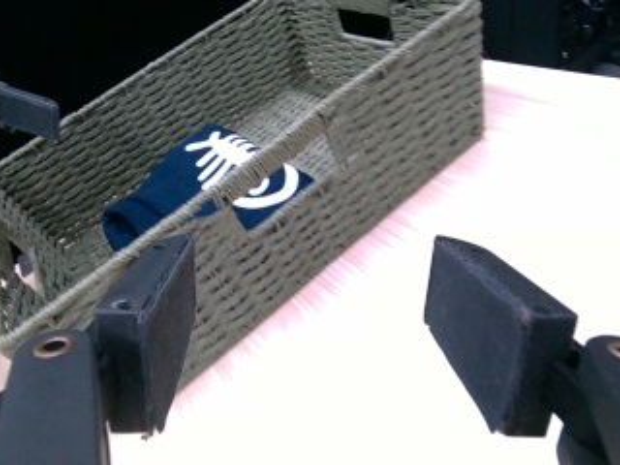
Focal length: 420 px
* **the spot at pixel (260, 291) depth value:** 11.9 inches.
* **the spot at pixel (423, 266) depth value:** 12.3 inches.
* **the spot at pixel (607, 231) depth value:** 11.5 inches.
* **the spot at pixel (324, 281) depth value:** 12.9 inches.
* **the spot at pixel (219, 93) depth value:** 19.3 inches.
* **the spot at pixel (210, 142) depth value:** 16.5 inches.
